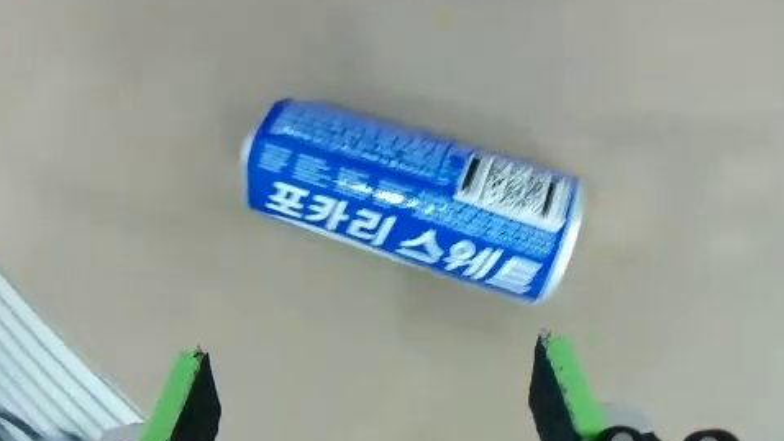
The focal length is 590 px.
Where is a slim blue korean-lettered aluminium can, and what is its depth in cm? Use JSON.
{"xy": [474, 215], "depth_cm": 20.8}
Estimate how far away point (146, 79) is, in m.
0.297
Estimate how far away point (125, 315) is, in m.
0.326
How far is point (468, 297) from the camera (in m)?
0.265
